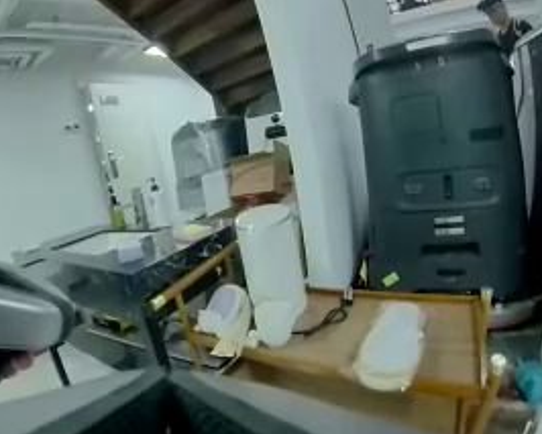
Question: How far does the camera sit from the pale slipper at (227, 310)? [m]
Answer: 0.765 m

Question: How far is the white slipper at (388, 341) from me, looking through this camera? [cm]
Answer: 56.7 cm

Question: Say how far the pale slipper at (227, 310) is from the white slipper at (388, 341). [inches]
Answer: 15.2 in

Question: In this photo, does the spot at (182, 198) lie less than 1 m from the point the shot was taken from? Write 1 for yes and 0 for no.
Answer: 0

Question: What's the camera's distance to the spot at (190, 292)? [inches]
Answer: 31.7 in

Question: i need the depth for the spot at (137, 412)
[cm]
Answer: 8.2 cm

